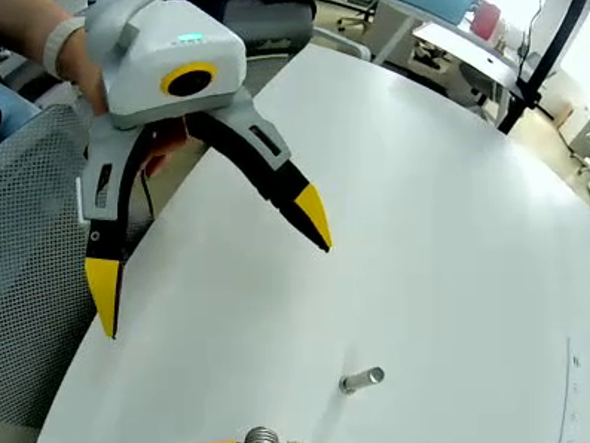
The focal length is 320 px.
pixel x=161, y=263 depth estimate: 26.9cm.
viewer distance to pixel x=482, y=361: 27.3cm.
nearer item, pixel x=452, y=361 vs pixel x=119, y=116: Pixel x=119, y=116.
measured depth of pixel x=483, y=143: 53.7cm.
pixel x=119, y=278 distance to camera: 15.6cm.
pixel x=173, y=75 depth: 12.7cm.
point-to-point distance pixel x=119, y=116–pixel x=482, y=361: 37.9cm.
